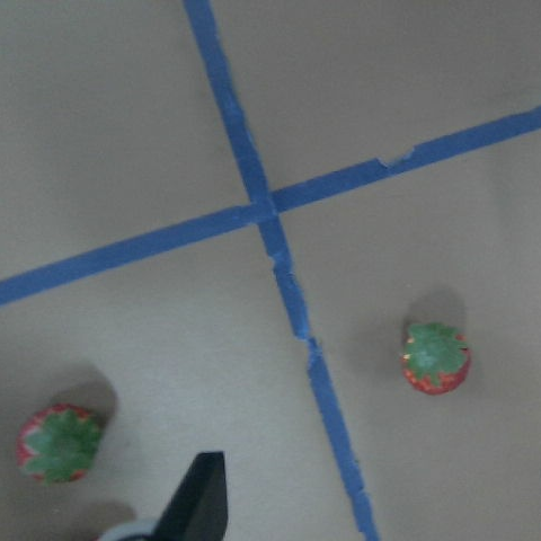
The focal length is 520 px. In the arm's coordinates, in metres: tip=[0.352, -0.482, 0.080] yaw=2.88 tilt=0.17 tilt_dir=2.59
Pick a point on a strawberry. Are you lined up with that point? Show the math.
Strawberry: at (436, 360)
Where the gripper would land: (340, 369)
Offset right in the picture ≈ 0.036 m
Offset up in the picture ≈ 0.012 m
Picture right, in the arm's axes = (cos(yaw), sin(yaw)) = (cos(2.88), sin(2.88)) = (-0.966, 0.259)
Picture up, in the arm's axes = (-sin(yaw), cos(yaw)) = (-0.259, -0.966)
Move = offset right × picture right + offset up × picture up = 0.036 × (-0.966, 0.259) + 0.012 × (-0.259, -0.966) = (-0.038, -0.002) m
Goal = tip + move = (0.352, -0.482) + (-0.038, -0.002) = (0.314, -0.484) m
Length of the move = √((-0.038)² + (-0.002)²) = 0.038 m
Lined up (within 0.02 m)? 0.038 ≥ 0.02, so no
